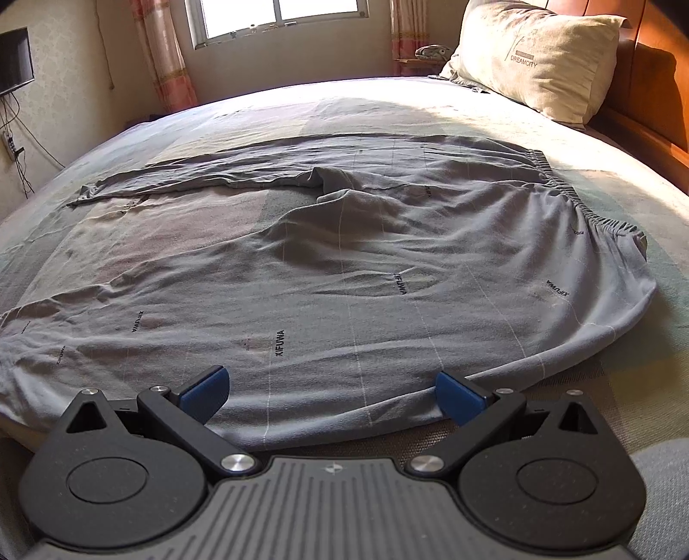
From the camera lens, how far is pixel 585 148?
39.9 cm

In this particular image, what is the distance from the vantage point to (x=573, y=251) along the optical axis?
201 mm

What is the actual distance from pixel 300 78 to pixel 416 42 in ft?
3.005

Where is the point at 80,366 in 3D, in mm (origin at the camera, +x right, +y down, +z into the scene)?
(-190, 52, 180)

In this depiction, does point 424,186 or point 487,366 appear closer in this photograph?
point 487,366

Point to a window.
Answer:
[280,17]

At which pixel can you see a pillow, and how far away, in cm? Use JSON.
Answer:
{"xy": [538, 56], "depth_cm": 48.6}

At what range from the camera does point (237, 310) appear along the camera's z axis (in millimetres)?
204

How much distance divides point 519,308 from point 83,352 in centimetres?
31.0

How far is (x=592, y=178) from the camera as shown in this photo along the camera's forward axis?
0.310 metres

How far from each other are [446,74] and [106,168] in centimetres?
143.5

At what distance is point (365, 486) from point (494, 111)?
0.772 meters

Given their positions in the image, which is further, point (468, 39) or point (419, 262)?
point (468, 39)

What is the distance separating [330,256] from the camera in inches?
8.93

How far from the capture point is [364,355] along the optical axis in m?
0.168

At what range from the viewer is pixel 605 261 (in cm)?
18.4

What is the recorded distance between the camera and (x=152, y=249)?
0.285 m

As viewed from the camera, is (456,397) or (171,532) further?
(456,397)

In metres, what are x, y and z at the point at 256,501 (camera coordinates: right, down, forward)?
(-0.013, 0.035, 0.045)

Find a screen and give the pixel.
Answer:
(15, 60)
